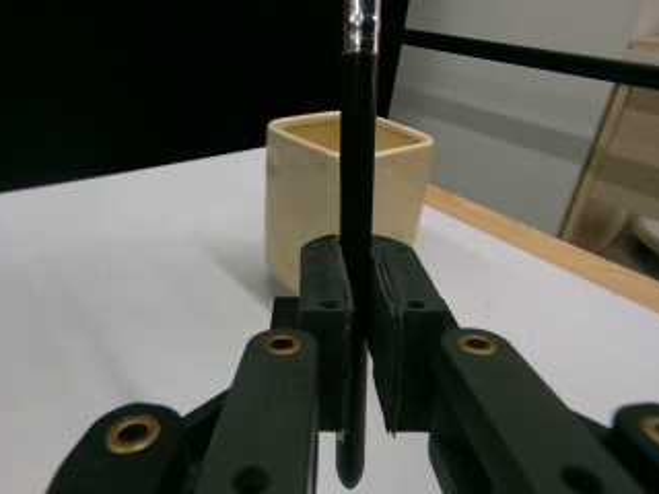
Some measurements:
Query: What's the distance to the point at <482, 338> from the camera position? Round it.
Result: 7 centimetres or so.
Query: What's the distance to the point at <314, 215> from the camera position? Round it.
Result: 26 centimetres or so.
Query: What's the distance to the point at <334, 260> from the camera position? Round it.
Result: 9 centimetres or so.
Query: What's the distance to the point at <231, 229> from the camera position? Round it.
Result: 38 centimetres or so.
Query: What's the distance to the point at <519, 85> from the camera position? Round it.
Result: 134 centimetres or so.
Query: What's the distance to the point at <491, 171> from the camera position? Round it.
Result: 150 centimetres or so.
